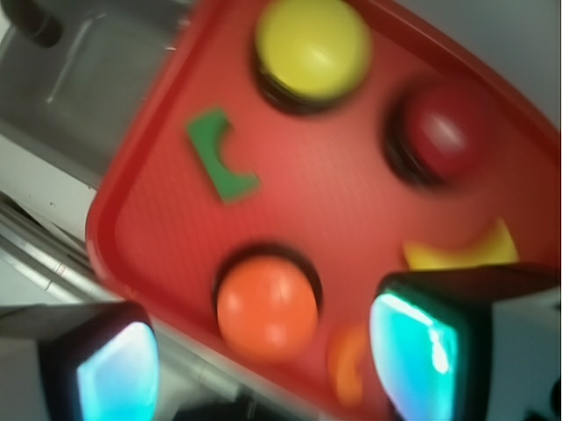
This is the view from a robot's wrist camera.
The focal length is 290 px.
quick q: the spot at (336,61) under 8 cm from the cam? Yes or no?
No.
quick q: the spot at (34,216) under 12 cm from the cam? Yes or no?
No.
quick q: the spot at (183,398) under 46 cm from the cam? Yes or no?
Yes.
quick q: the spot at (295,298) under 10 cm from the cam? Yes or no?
No.
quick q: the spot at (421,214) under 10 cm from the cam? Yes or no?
No.
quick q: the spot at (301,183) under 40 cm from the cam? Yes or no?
Yes.
